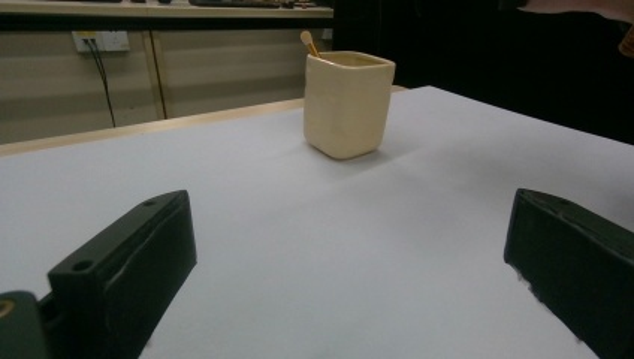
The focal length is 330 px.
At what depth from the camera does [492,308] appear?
21.8cm

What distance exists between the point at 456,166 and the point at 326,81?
191mm

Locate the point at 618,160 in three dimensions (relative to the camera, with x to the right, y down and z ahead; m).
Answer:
(0.417, -0.027, 0.447)

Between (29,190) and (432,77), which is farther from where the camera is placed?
(432,77)

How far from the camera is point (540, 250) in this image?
0.08m

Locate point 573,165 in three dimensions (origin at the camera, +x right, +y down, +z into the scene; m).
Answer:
(0.338, -0.020, 0.425)

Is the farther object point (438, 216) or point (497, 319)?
point (438, 216)

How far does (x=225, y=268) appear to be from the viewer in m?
0.23

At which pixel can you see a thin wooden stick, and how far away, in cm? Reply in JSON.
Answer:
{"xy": [310, 42], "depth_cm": 36.8}

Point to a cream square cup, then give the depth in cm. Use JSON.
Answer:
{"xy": [347, 105], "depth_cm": 34.9}

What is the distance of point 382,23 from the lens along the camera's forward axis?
148.1 cm

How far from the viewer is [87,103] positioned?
126.1 centimetres

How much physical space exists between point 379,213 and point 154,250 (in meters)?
0.25

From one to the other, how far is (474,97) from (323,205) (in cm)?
105.5

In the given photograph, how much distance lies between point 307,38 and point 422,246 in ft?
0.84

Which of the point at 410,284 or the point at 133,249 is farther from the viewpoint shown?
the point at 410,284

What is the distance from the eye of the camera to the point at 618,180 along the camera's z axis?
1.300ft

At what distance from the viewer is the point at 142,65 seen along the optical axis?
1338 millimetres

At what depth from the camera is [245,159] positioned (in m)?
0.38
